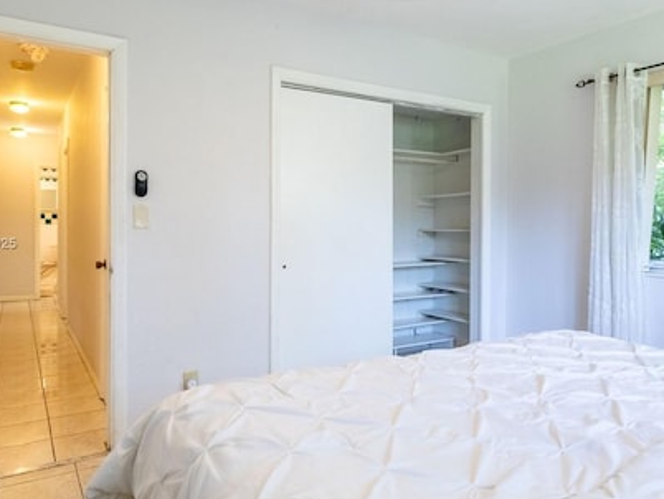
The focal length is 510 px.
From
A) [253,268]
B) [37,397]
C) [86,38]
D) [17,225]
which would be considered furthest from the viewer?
[17,225]

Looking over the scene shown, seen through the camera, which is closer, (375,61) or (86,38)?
(86,38)

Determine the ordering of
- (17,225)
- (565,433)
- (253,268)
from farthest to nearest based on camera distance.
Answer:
1. (17,225)
2. (253,268)
3. (565,433)

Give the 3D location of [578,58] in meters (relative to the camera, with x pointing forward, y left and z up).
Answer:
(3.39, -1.65, 1.27)

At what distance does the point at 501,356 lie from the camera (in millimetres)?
1777

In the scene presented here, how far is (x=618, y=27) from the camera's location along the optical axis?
3.14m

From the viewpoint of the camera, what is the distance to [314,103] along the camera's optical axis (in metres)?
3.11

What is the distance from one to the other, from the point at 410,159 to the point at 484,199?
2.98 ft

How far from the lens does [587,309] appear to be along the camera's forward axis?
3.33m

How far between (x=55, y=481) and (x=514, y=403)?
2092 millimetres

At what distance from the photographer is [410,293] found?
179 inches

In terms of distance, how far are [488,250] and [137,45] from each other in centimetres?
269

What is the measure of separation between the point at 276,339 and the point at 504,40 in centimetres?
250

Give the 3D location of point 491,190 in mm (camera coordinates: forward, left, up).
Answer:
(3825, -1200, 442)

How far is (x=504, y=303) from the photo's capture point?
392 cm

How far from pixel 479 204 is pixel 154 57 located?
2444mm

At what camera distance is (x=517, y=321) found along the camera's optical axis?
3.85 m

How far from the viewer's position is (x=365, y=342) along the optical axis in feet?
11.1

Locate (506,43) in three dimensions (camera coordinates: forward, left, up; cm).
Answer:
(352, -121, 143)

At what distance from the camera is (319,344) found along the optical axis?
3178 mm

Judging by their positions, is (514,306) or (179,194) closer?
(179,194)

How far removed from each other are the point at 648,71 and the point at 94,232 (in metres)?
3.69

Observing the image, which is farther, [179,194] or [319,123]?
[319,123]
